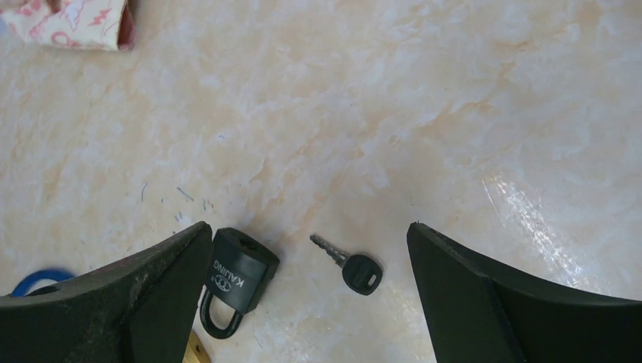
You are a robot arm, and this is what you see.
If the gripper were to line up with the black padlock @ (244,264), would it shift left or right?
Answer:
left
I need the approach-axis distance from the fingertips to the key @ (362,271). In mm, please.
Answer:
24 millimetres
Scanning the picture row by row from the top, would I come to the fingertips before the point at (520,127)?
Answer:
no
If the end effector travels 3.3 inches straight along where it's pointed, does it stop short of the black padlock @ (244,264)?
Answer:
no
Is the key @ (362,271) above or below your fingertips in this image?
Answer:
below
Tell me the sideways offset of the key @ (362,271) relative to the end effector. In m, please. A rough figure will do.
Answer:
0.03 metres to the right
